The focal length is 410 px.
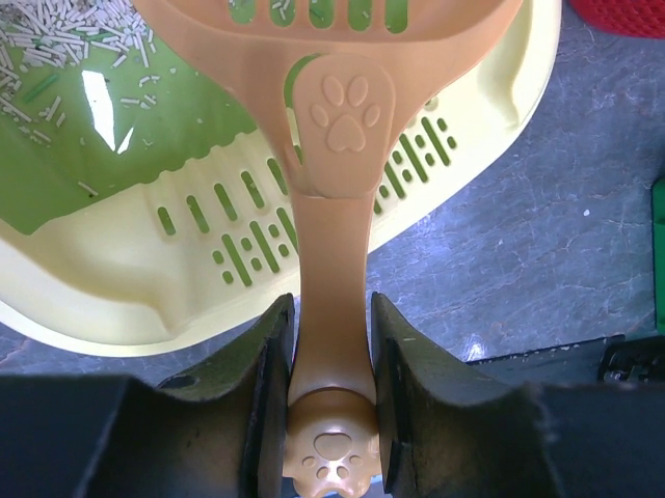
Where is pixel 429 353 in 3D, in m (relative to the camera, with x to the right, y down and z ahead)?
(0.021, 0.024, 0.093)

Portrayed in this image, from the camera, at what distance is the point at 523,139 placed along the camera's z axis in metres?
0.316

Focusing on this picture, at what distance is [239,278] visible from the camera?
0.571ft

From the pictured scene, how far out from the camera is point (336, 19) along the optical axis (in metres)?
0.096

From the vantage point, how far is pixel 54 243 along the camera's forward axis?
144 millimetres

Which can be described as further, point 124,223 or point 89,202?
point 89,202

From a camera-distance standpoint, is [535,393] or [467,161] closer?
[535,393]

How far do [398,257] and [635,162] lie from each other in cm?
25.2

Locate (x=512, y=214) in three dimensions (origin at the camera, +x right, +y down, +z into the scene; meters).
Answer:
(0.146, -0.030, 0.342)

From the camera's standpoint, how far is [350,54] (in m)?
0.091

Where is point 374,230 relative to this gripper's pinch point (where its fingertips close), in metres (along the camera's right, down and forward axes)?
(0.019, -0.028, 0.042)

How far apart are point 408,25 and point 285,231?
9.9 centimetres

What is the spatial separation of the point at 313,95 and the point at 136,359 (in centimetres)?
24.4

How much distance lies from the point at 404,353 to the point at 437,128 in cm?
12.4

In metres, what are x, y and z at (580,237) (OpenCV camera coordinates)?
(0.230, -0.012, 0.385)

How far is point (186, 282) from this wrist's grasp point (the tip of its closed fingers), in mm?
62

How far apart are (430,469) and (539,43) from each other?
0.178 m

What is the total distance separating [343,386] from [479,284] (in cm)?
27.3

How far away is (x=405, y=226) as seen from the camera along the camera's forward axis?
20.2 centimetres

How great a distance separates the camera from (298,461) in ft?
0.375

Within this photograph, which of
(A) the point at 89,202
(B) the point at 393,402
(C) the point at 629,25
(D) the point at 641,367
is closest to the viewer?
(B) the point at 393,402

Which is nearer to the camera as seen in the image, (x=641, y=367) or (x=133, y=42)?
(x=133, y=42)

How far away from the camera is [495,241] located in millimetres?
346

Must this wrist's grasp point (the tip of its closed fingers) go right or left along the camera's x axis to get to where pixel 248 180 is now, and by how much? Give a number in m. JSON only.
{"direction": "left", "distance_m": 0.035}

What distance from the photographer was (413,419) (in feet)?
0.228

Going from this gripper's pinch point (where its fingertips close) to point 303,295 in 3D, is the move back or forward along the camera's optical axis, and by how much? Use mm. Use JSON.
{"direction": "back", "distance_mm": 35}

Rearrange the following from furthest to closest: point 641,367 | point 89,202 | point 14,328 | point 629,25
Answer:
point 641,367 > point 629,25 > point 89,202 > point 14,328
